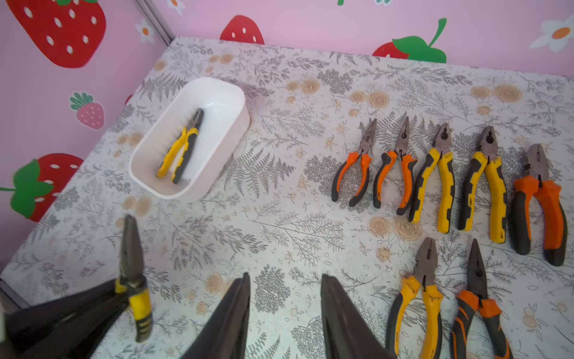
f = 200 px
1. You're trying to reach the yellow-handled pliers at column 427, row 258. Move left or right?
Compared with the jaws, the yellow-handled pliers at column 427, row 258 are off to the right.
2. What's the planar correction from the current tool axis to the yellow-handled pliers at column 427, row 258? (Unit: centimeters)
To line the gripper up with the yellow-handled pliers at column 427, row 258 in its own frame, it should move 19.9cm to the right and 13.1cm down.
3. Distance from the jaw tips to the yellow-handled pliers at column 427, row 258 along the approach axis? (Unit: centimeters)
Moving straight along its axis, the tool tip reaches the level of the yellow-handled pliers at column 427, row 258 after 14.0cm.
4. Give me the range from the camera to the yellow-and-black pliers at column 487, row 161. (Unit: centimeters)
From the viewpoint of this photo, the yellow-and-black pliers at column 487, row 161 are 31.1cm away.
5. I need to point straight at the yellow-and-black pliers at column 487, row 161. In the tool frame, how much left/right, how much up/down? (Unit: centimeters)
Aligning the claw with the yellow-and-black pliers at column 487, row 161 in the tool frame takes 31.5cm to the right and 3.2cm down.
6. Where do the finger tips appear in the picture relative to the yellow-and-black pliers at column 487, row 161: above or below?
In the picture, the finger tips are below the yellow-and-black pliers at column 487, row 161.
